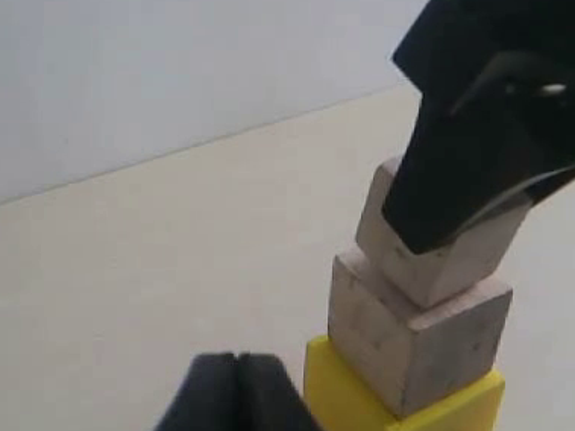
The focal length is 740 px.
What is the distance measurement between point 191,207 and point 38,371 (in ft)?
0.69

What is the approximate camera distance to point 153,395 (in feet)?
1.60

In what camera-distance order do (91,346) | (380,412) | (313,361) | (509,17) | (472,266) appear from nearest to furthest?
(509,17), (472,266), (380,412), (313,361), (91,346)

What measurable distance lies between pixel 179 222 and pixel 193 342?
0.465ft

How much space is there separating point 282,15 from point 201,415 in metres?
0.66

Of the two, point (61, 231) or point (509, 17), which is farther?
point (61, 231)

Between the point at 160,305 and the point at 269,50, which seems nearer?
the point at 160,305

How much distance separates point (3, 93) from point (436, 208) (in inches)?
18.12

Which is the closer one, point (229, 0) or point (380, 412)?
point (380, 412)

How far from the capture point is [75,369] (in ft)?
1.65

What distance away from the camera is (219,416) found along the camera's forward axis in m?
0.09

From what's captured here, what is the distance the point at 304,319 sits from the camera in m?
0.55

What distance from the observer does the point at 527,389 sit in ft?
1.66

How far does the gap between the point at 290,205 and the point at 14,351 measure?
26.4cm

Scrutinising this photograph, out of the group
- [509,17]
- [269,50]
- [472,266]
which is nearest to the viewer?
[509,17]

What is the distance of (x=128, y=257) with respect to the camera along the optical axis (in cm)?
59.7

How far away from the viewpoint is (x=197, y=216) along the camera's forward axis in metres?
0.64

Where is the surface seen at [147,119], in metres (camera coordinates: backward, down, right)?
(-0.690, -0.090, -0.131)

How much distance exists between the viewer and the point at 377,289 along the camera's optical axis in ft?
0.96

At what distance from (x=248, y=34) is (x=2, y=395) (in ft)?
1.29

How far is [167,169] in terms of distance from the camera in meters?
0.70

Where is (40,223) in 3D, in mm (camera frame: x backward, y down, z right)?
(-630, 7, -213)

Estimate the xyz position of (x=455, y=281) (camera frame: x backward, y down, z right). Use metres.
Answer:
(-0.276, 0.024, 0.061)
